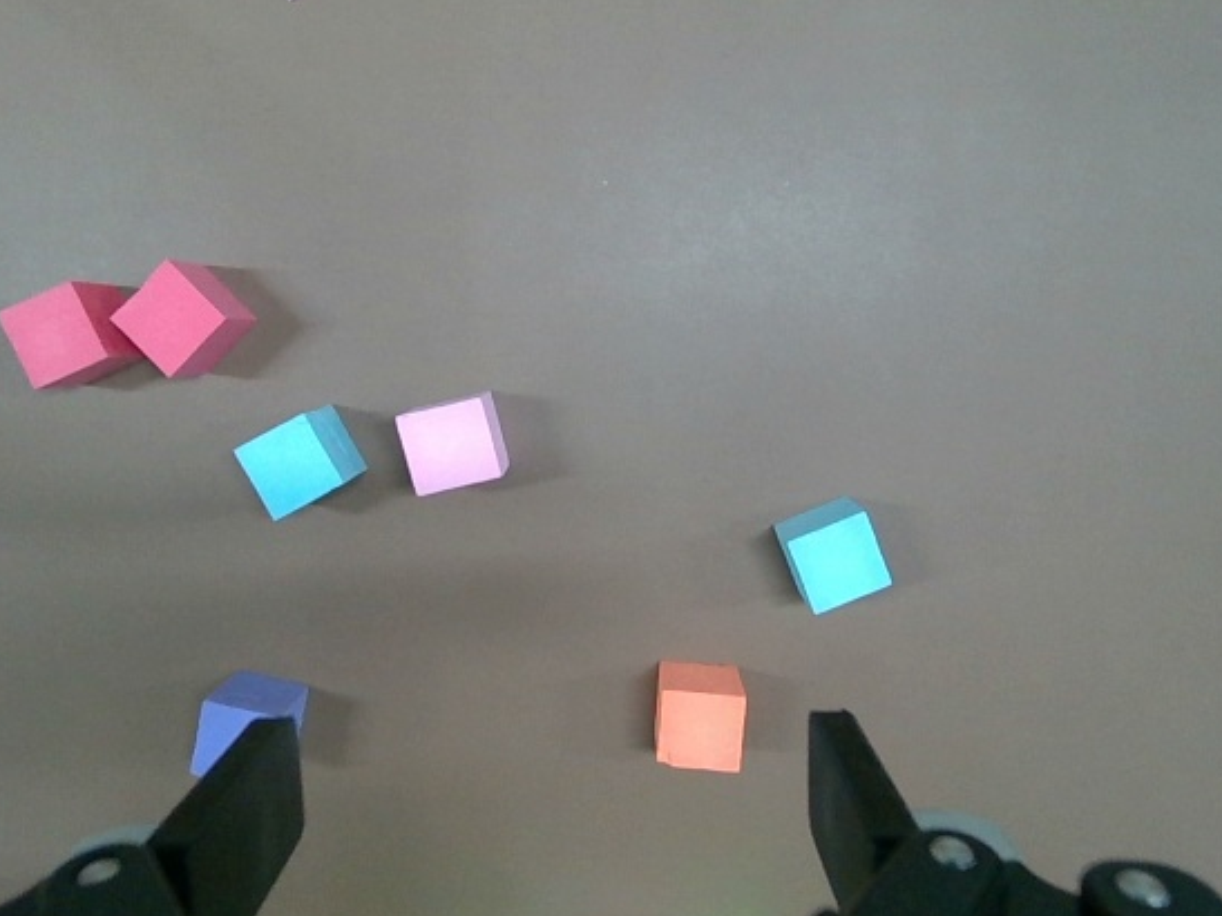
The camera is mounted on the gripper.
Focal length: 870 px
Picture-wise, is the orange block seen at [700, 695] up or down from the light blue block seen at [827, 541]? Down
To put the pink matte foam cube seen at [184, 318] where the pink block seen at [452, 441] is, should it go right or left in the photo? Right
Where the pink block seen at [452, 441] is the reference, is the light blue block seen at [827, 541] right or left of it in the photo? Right
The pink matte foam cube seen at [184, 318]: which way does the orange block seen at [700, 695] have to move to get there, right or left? Left
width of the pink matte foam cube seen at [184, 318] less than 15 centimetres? Yes
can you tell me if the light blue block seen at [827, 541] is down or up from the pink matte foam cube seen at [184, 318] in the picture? Down
